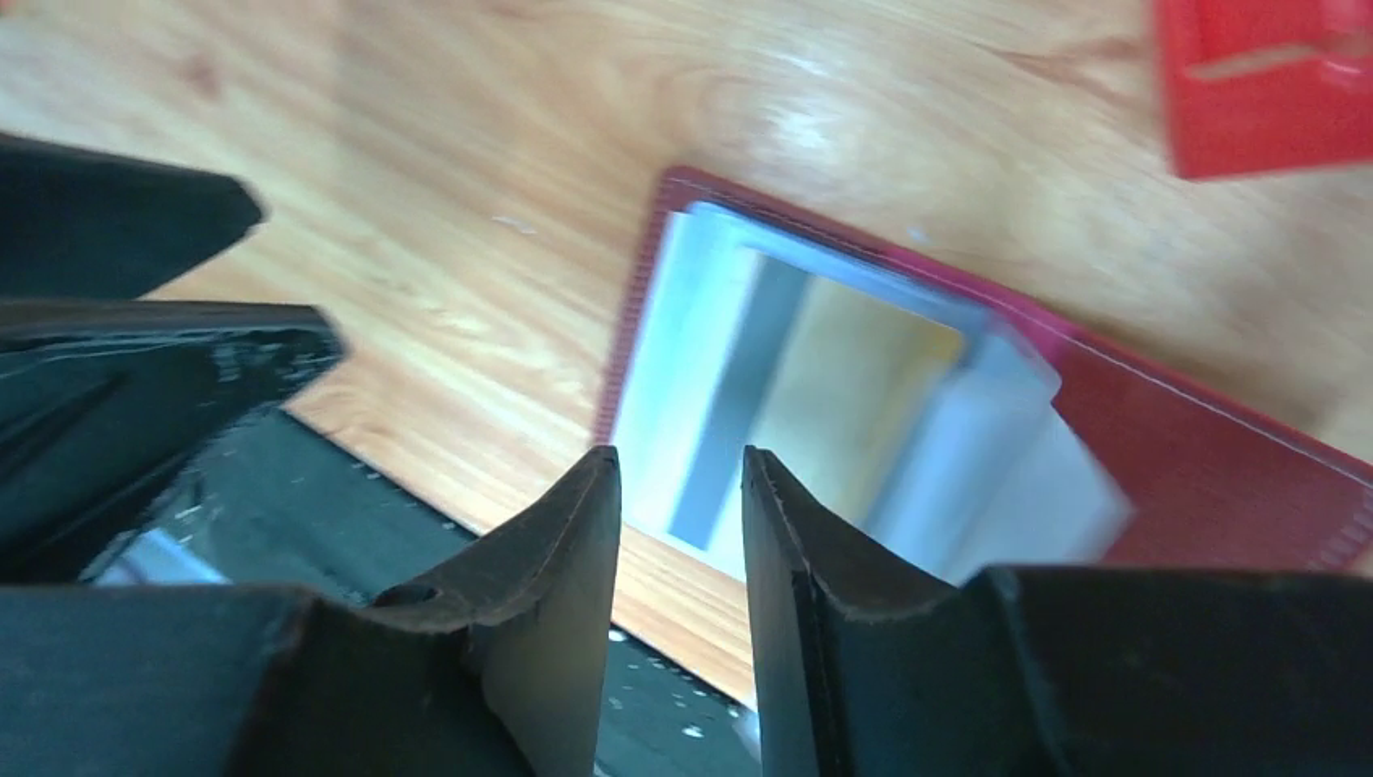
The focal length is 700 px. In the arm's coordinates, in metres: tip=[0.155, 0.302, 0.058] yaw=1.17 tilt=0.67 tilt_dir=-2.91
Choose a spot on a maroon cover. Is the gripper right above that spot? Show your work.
Maroon cover: at (1245, 494)
Where the gripper would land: (718, 408)
Error right in the picture ≈ 0.115 m
Error up in the picture ≈ -0.005 m
Picture right, in the arm's axes = (cos(yaw), sin(yaw)) = (cos(1.17), sin(1.17)) = (0.390, 0.921)
Picture up, in the arm's axes = (-sin(yaw), cos(yaw)) = (-0.921, 0.390)
Move = error right · picture right + error up · picture up = 0.115 · (0.390, 0.921) + (-0.005) · (-0.921, 0.390) = (0.049, 0.104) m
Target = tip + move = (0.155, 0.302) + (0.049, 0.104) = (0.204, 0.406) m
Length of the move = √(0.049² + 0.104²) = 0.115 m
Lined up (within 0.02 m)? 0.115 ≥ 0.02, so no
